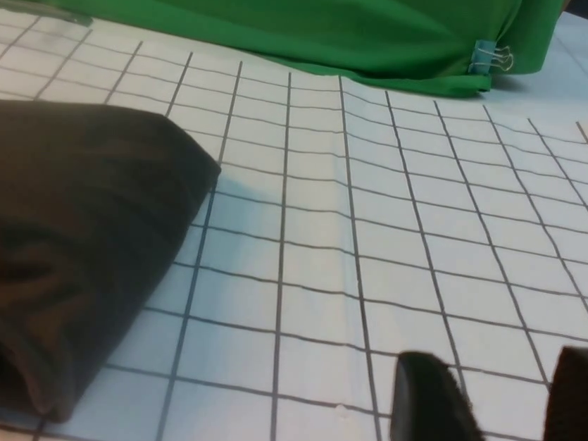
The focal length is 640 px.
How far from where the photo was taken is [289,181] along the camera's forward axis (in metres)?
0.466

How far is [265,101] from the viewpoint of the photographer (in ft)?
1.870

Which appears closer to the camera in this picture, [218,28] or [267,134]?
[267,134]

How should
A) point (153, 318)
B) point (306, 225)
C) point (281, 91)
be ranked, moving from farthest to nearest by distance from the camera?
point (281, 91) > point (306, 225) > point (153, 318)

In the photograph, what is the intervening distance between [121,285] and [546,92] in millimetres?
629

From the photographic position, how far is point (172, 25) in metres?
0.643

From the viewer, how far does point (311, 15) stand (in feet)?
2.094

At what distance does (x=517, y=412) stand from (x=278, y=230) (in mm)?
174

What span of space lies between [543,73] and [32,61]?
0.606 m

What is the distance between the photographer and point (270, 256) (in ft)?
1.276

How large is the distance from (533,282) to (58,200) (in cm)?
30.7

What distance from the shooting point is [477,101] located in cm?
69.1

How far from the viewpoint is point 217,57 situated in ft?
2.069

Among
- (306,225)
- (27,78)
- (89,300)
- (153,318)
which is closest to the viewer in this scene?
(89,300)

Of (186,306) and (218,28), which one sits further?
(218,28)

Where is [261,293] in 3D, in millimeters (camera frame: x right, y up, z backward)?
(-18, -41, -359)

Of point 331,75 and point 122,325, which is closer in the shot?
point 122,325

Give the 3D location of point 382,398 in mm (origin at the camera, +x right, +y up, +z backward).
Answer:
(43, -88, -316)

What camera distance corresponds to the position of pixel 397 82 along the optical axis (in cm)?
66.5

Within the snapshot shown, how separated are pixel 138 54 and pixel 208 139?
0.517 feet

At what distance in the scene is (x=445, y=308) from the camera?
0.387m

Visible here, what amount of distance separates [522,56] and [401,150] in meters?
0.211

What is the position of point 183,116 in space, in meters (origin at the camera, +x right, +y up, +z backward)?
(-0.089, 0.083, -0.511)
